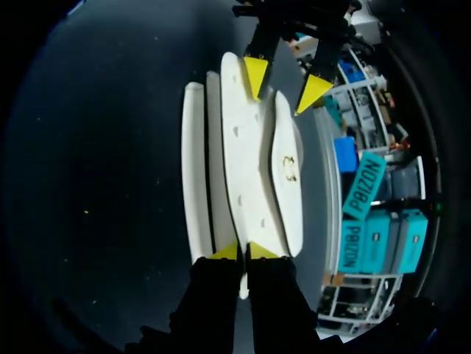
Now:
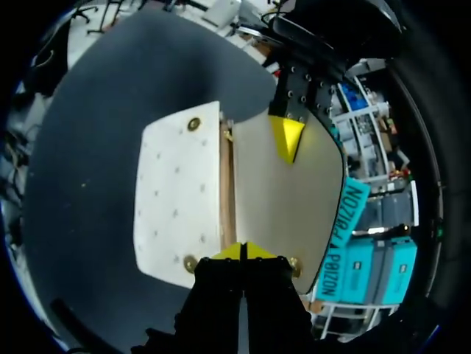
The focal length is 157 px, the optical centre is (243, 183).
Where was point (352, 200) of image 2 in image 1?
[370, 174]
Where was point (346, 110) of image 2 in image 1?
[343, 82]
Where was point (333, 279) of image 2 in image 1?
[353, 251]
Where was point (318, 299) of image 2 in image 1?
[340, 272]
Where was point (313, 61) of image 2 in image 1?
moved
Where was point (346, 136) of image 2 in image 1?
[345, 108]
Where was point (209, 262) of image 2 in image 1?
on the gripper
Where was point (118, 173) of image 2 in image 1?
[153, 171]
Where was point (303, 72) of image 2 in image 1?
moved
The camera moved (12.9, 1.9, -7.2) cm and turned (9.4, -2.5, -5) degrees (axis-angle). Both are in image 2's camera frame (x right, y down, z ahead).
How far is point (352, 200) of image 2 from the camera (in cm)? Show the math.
Same point in image 1: (370, 174)
Lens distortion: too large to triangulate
Depth by eye ≈ 63.7 cm
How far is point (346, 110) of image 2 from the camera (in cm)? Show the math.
Same point in image 1: (343, 82)
Lens distortion: too large to triangulate
Depth by eye ≈ 217.7 cm
